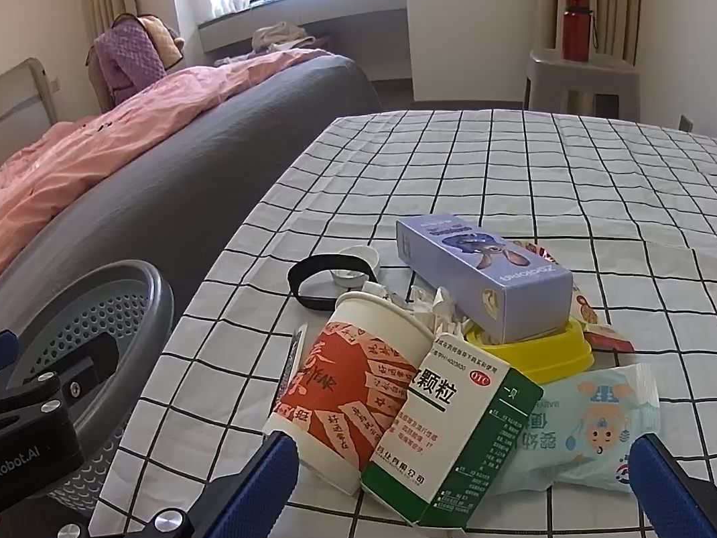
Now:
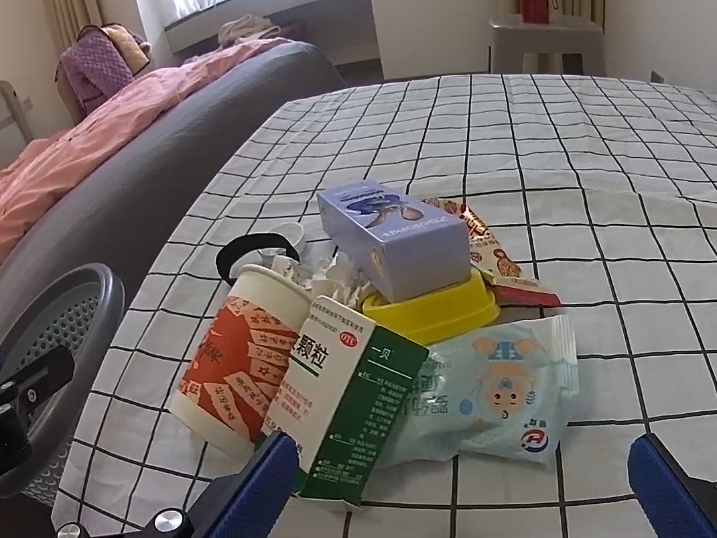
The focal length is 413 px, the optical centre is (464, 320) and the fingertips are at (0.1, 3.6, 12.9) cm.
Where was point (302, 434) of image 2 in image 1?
[422, 465]
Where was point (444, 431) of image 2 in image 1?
[550, 465]
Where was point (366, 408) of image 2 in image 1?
[489, 442]
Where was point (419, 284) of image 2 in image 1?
[528, 328]
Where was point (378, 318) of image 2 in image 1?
[506, 359]
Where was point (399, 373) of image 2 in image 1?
[519, 411]
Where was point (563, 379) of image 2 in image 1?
[648, 420]
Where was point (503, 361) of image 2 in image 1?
[602, 403]
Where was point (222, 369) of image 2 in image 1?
[336, 398]
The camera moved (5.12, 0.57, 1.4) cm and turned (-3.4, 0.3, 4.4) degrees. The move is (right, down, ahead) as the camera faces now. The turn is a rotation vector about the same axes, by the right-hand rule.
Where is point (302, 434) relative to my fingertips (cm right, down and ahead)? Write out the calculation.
Same point in image 1: (422, 465)
Lens distortion: too large to triangulate
Depth ≈ 15.0 cm
Right of the camera ≈ -6.4 cm
Down from the camera ≈ 4.5 cm
From the fingertips = (right, down, depth) - fingertips = (-6.4, 4.5, 15.0) - (0.1, 3.6, 12.9) = (-6.5, 0.9, 2.1) cm
Between the fingers? no
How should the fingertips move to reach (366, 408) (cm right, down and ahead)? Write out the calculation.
Same point in image 1: (489, 442)
Lens distortion: small
Corrected for the turn = (489, 442) rotated by (3.4, -0.3, -4.4) degrees = (495, 414)
Disparity in x = 495 - 366 = 129 px
Pixels from centre = 495 - 464 = 31 px
Depth = (focal length · move right - pixels from centre · move ahead) / disparity = (413 · 5.12 - 31 · 1.4) / 129 = (2114.56 - 43.4) / 129 = 2071.16 / 129 = 16.1 cm
Right of the camera = (x - centre x) · depth / focal length = (366 - 464) · 16.1 / 413 = -3.8 cm
Down from the camera = (y - centre y) · depth / focal length = (408 - 320) · 16.1 / 413 = 3.4 cm
From the fingertips = (right, down, depth) - fingertips = (-3.8, 3.4, 16.1) - (0.1, 3.6, 12.9) = (-3.9, -0.2, 3.2) cm
Between the fingers? no
